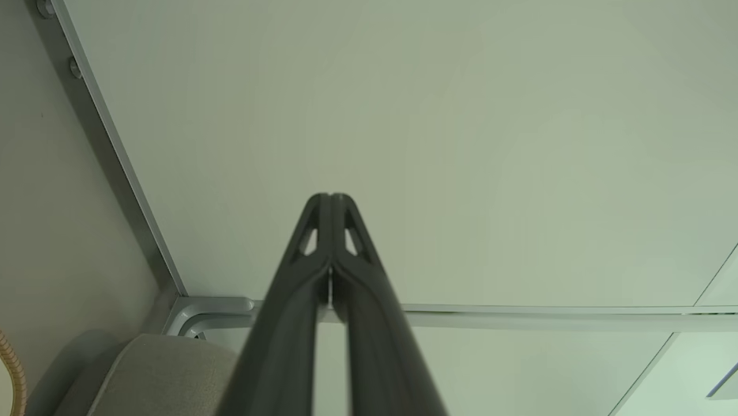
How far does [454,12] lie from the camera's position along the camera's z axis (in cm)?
50.3

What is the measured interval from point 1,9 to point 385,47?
1.807 ft

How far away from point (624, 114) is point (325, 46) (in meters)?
0.440

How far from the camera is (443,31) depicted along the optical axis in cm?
51.8

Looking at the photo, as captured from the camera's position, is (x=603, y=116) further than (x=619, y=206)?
No

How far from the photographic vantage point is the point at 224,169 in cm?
65.8

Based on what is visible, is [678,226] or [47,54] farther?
[678,226]

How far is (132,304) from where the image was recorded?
30.68 inches

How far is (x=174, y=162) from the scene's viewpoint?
64.5 centimetres

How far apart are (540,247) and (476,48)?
0.405m

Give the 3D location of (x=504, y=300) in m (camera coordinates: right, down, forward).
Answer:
(0.285, 0.194, 0.868)

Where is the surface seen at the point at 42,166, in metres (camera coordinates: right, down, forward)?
(-0.514, -0.064, 0.535)

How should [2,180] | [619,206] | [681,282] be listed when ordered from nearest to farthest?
[2,180] → [619,206] → [681,282]

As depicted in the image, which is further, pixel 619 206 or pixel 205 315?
pixel 205 315

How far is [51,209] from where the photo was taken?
556 millimetres

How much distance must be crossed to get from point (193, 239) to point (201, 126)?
0.266m

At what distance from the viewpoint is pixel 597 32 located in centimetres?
51.5

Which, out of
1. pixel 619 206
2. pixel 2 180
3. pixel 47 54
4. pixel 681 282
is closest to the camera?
pixel 2 180

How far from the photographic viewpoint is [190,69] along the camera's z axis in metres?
0.543

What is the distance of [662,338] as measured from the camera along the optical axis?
903 mm

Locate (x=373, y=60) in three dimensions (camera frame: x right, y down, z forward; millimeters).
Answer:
(7, -212, 544)

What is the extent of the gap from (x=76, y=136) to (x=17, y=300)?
28.5 centimetres

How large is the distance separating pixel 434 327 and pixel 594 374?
16.50 inches
